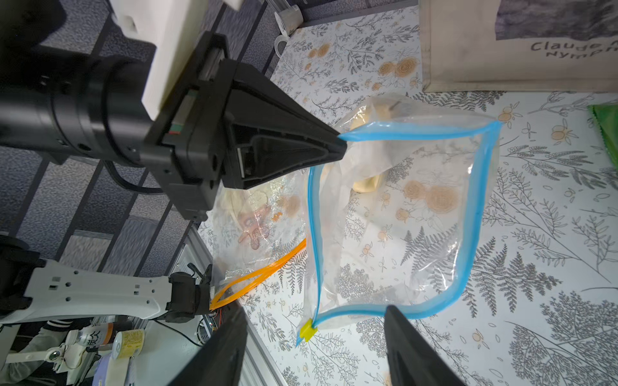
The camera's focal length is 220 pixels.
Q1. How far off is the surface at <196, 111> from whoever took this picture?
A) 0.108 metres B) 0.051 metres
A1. A) 0.108 metres

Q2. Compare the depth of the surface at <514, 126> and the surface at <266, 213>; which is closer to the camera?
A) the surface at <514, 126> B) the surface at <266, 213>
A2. A) the surface at <514, 126>

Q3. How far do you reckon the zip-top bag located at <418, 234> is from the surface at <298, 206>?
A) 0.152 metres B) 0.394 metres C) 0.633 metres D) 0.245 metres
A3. D) 0.245 metres

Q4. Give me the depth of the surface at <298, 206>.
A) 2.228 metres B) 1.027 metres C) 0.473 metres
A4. C) 0.473 metres

